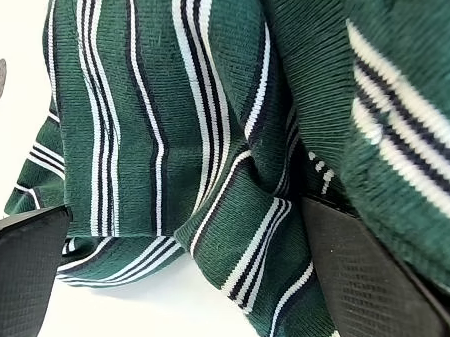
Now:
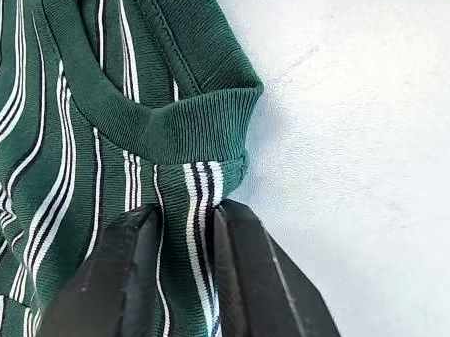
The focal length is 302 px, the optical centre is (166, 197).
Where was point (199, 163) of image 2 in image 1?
moved
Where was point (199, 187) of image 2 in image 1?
moved
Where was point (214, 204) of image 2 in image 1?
moved
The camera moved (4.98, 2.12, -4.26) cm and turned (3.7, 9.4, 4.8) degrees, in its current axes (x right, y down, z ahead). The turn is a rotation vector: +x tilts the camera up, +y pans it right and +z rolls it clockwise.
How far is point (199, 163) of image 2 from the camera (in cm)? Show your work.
In image 1: it moved, so can't triangulate
Depth ≈ 9.3 cm
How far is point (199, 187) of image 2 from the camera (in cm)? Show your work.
In image 1: it moved, so can't triangulate
Depth ≈ 9.2 cm
